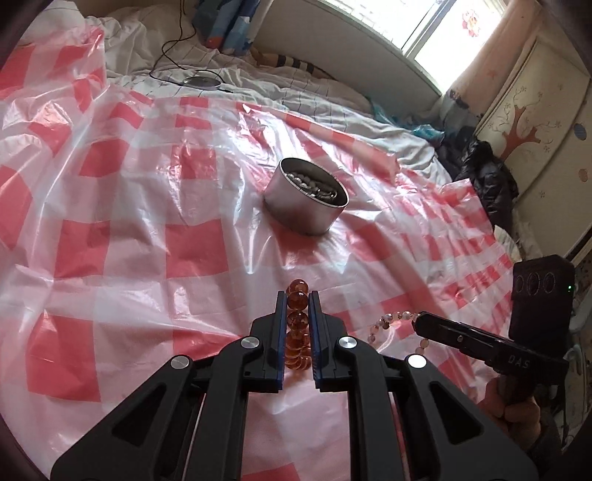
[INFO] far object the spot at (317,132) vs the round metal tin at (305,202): the spot at (317,132)
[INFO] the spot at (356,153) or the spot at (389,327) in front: the spot at (389,327)
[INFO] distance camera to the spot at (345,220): 0.326 m
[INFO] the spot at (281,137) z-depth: 0.388 m
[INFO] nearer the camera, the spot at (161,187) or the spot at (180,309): the spot at (180,309)
